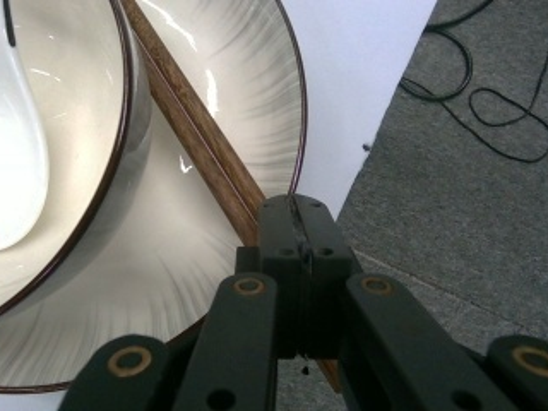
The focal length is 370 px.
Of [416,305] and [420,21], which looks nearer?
[416,305]

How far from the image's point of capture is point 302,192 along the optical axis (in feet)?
0.521

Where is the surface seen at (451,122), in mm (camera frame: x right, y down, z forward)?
(394, -186, 845)

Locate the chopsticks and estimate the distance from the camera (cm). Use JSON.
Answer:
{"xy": [192, 129], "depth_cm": 11.3}

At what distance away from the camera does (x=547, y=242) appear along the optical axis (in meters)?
0.833

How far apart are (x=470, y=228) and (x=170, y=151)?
824 millimetres

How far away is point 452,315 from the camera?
2.627 ft

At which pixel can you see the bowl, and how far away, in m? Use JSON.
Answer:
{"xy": [81, 185], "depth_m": 0.125}

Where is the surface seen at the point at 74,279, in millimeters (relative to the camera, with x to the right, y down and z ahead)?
(-77, 29, 140)

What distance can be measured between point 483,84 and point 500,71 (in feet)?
0.176

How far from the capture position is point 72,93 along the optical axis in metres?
0.125

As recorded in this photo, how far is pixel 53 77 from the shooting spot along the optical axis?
0.406 ft

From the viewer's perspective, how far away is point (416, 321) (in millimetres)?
62

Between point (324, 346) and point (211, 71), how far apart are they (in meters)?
0.116

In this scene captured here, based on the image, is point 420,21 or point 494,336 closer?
point 420,21

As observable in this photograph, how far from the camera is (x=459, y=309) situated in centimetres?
80.3

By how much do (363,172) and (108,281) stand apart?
0.736 meters

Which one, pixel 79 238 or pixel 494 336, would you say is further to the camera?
pixel 494 336

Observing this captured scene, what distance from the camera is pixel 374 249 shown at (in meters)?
0.805
